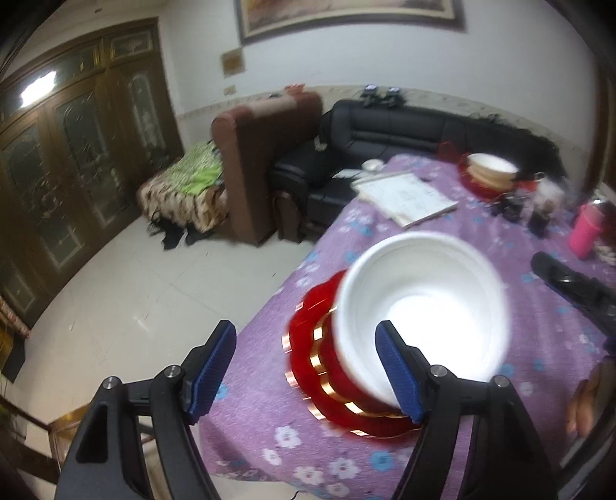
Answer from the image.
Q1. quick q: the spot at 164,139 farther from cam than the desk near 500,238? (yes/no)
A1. yes

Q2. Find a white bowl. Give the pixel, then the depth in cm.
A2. 423,304, 19.1 centimetres

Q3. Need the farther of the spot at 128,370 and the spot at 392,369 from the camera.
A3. the spot at 128,370

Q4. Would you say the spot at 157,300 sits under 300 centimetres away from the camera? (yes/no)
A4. yes

